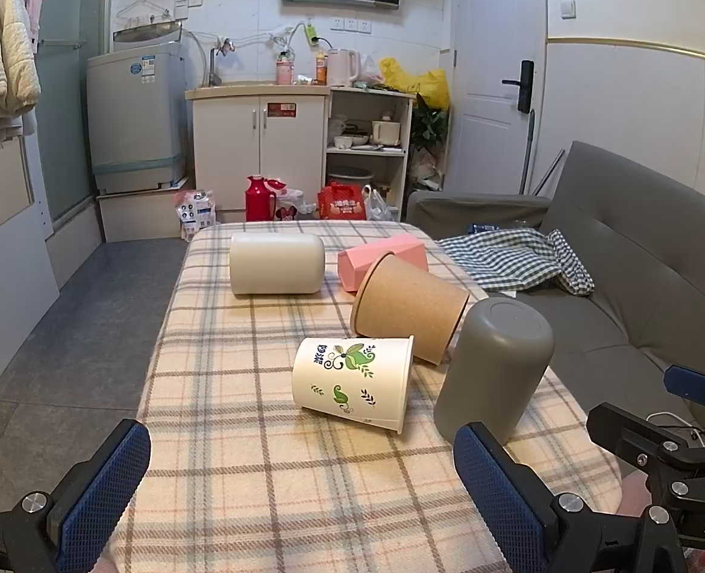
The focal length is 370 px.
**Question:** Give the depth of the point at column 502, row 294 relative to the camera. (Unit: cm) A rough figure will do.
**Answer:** ~93 cm

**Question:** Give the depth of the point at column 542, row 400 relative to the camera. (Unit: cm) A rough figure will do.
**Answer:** ~31 cm

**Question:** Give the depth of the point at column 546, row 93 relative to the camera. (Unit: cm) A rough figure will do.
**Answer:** ~126 cm

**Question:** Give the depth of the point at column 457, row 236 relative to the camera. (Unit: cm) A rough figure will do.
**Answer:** ~123 cm

